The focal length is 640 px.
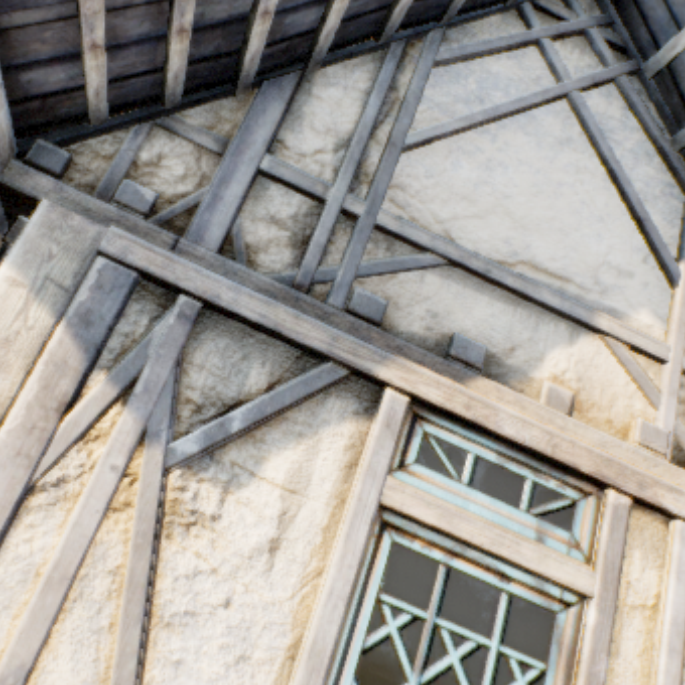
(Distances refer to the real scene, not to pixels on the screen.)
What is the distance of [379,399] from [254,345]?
0.54 m

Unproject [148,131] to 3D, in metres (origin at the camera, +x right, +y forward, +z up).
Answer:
(-0.87, 2.75, 0.94)

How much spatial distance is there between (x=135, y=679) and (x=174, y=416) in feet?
2.82

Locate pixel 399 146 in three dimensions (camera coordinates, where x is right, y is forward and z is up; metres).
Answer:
(0.25, 3.14, 0.94)

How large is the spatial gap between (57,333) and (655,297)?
282 centimetres

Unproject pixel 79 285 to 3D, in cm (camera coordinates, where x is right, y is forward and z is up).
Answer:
(-101, 233, 22)

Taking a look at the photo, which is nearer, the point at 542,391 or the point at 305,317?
the point at 305,317

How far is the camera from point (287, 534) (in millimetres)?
2327

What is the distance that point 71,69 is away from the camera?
2284 millimetres

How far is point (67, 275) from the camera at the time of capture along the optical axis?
2.33m

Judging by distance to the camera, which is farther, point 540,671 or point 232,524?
point 540,671

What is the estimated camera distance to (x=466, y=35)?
141 inches

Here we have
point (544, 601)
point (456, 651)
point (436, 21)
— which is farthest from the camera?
point (436, 21)

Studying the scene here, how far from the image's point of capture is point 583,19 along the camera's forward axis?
3.86 meters

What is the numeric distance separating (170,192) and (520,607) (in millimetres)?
2157

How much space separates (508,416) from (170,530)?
141 centimetres

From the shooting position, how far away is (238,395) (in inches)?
95.2

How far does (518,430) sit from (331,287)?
3.14 feet

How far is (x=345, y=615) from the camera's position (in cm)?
231

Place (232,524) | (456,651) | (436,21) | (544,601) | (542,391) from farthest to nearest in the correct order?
1. (436,21)
2. (542,391)
3. (544,601)
4. (456,651)
5. (232,524)

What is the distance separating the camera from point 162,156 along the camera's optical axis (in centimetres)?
274

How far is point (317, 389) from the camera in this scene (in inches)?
98.6

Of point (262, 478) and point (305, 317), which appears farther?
point (305, 317)
